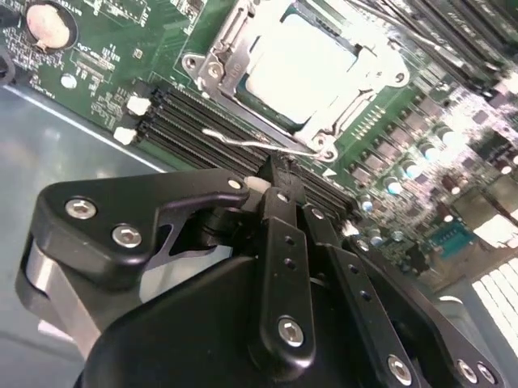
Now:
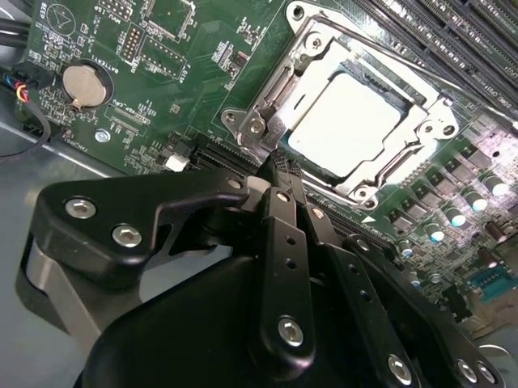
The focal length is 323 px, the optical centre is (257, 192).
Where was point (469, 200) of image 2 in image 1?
[423, 151]
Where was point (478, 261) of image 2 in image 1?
[438, 218]
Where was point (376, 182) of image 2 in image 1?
[334, 131]
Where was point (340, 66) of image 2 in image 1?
[290, 7]
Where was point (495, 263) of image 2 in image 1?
[451, 217]
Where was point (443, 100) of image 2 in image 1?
[392, 45]
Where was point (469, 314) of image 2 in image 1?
[426, 268]
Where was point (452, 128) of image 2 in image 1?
[402, 75]
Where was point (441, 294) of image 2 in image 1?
[404, 254]
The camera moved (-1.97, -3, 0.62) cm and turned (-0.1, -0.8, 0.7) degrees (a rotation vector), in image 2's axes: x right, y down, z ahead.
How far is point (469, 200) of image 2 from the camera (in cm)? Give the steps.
In image 1: (423, 151)
Lens distortion: small
Corrected for the turn = (423, 151) rotated by (0.1, 0.8, -0.7) degrees = (428, 148)
Parallax in y = 148 - 200 = -52 px
Pixels from centre = 148 - 192 = -44 px
Depth = (focal length * move down - pixels from centre * move ahead) / parallax = (323 * (-3) - (-44) * 0.62) / (-52) = (-969 - (-27.28)) / (-52) = -941.72 / (-52) = 18.1 cm
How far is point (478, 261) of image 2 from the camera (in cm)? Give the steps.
In image 1: (438, 218)
Lens distortion: small
Corrected for the turn = (438, 218) rotated by (0.1, 0.8, -0.7) degrees = (444, 215)
Parallax in y = 215 - 261 = -46 px
Pixels from centre = 215 - 192 = 23 px
Depth = (focal length * move down - pixels from centre * move ahead) / parallax = (323 * (-3) - 23 * 0.62) / (-46) = (-969 - 14.26) / (-46) = -983.26 / (-46) = 21.4 cm
